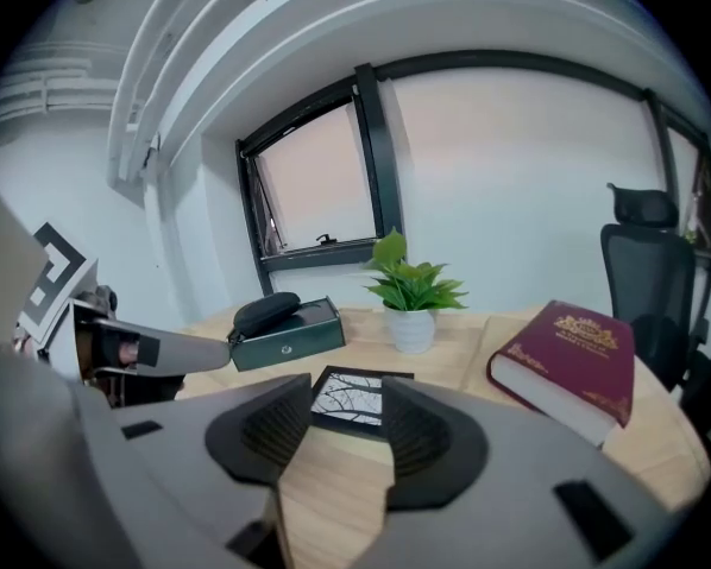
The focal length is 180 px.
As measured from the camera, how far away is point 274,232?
1174 mm

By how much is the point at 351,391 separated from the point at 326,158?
1.06 meters

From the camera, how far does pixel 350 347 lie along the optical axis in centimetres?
36.9

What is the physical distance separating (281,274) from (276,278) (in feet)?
0.20

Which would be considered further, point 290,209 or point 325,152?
point 290,209

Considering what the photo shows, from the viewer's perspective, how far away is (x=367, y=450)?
15.7 cm

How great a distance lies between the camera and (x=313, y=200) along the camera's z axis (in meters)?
0.99

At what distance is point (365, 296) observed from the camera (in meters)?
0.96

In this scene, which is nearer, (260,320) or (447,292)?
(447,292)

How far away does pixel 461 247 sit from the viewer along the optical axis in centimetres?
70.6

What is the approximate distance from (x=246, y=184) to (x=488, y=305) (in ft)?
5.02

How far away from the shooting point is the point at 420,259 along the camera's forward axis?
0.79 meters

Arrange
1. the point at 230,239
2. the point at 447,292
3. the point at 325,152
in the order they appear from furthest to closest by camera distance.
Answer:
the point at 230,239, the point at 325,152, the point at 447,292

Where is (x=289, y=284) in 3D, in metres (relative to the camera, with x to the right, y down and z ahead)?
(-0.442, -0.002, 1.161)

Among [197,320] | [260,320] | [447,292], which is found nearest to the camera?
[447,292]

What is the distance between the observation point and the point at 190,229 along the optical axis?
0.94m

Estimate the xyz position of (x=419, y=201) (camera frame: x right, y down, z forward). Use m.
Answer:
(0.275, -0.361, 0.720)

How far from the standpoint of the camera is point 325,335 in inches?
13.95

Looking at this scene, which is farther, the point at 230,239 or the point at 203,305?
the point at 203,305

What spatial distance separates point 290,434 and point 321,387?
7.72 inches

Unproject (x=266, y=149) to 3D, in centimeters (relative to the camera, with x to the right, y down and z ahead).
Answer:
(-52.0, -81.4, 86.5)

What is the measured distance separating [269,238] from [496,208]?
1284 mm

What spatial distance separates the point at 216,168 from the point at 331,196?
2.396ft
